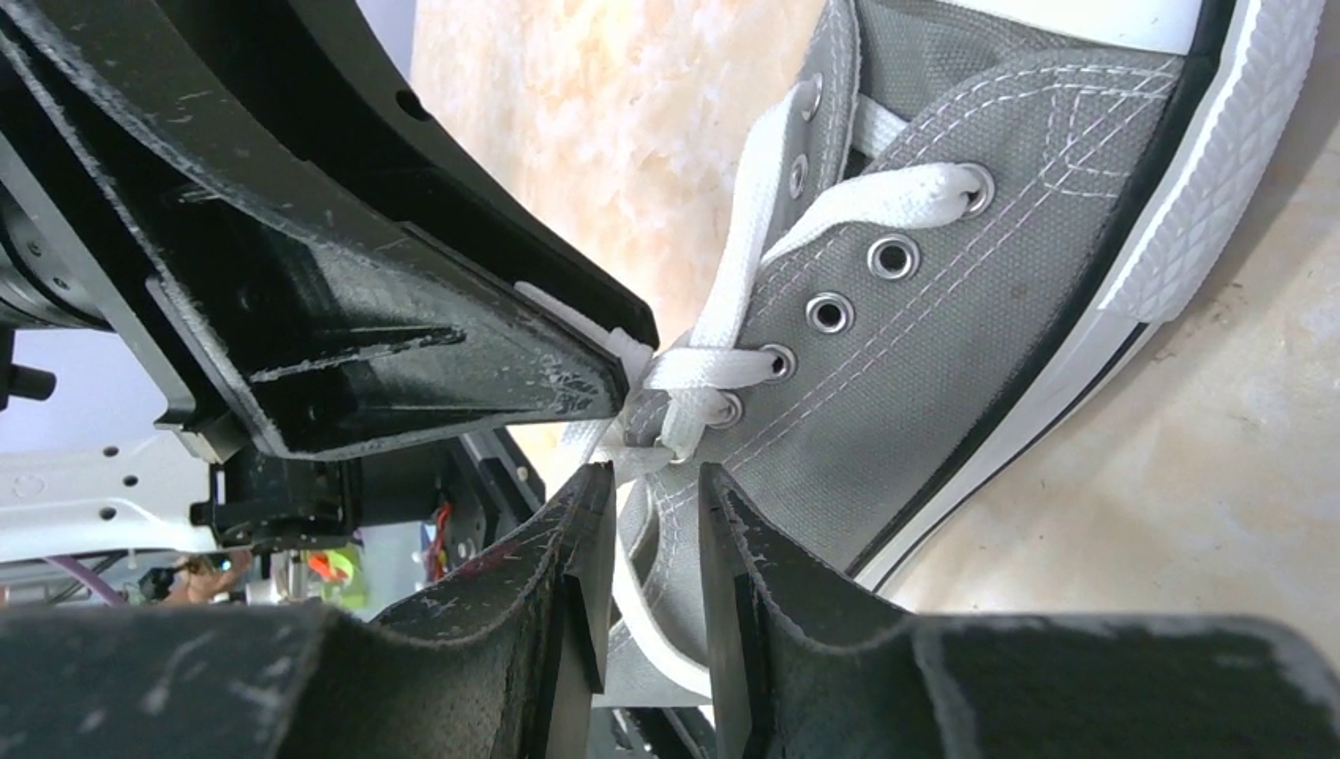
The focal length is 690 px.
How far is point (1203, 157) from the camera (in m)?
0.103
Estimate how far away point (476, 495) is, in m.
0.437
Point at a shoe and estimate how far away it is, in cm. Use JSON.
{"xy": [1002, 162], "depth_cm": 11.2}
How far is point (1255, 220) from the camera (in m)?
0.117
